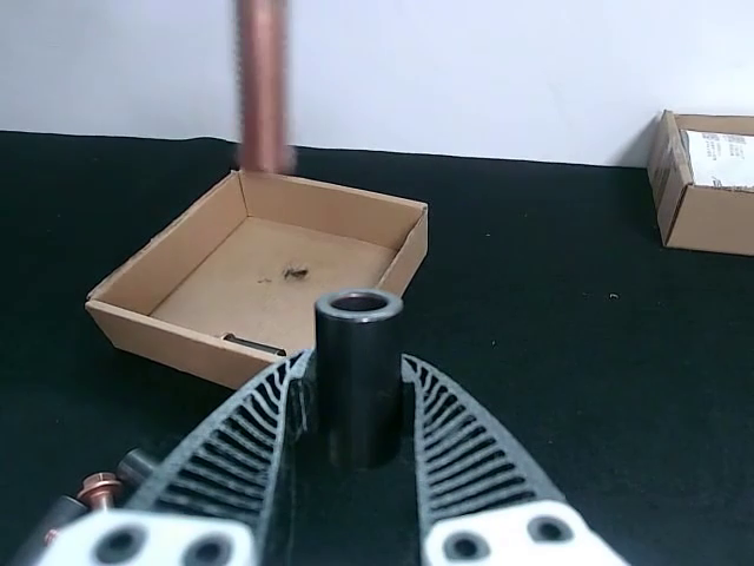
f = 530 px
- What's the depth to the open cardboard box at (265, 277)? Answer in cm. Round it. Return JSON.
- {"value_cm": 37}
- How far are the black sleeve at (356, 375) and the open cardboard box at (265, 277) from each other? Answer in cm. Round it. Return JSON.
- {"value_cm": 27}
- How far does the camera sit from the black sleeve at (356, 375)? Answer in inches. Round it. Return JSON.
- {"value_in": 5}
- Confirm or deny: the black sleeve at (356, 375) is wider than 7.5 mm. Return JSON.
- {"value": true}
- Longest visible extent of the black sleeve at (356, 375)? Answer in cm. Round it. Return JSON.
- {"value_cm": 4}
